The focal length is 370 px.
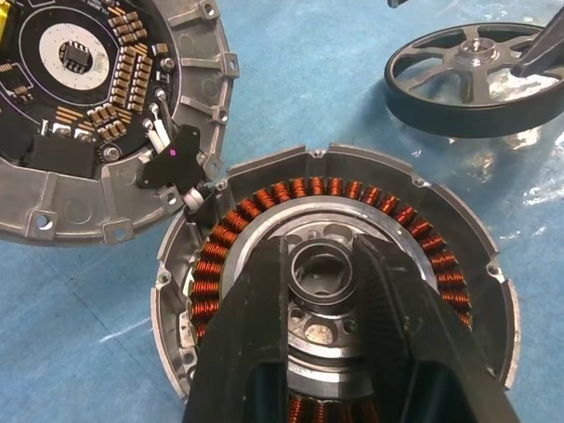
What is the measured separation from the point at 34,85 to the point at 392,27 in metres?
0.23

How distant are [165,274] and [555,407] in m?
0.13

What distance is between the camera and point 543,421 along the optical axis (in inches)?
4.38

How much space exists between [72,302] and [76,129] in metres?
0.07

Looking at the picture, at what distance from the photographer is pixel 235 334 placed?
63 mm

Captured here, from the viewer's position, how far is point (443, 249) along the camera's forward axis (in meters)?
0.11

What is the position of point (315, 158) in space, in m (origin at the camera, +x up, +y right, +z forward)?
(0.018, 0.011, 0.123)

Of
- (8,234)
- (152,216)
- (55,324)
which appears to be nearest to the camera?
(8,234)

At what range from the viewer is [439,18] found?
0.847ft

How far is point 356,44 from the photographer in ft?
0.76

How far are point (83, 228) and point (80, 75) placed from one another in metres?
0.04

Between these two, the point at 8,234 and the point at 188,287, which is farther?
the point at 188,287

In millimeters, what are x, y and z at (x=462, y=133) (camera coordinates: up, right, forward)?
(32, 73, 147)

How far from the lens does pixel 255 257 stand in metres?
0.09

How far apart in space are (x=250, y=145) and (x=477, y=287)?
0.11m

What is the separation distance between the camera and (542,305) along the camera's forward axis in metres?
0.14

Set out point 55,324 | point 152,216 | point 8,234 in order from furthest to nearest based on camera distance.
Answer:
point 55,324, point 152,216, point 8,234

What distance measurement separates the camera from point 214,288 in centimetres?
9.9

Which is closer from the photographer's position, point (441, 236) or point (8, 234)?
point (8, 234)

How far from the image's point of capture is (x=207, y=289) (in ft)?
0.32

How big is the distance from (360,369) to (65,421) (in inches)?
3.36

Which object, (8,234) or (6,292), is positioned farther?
(6,292)

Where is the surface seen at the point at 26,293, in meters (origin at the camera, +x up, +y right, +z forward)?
(-0.028, -0.088, 0.123)
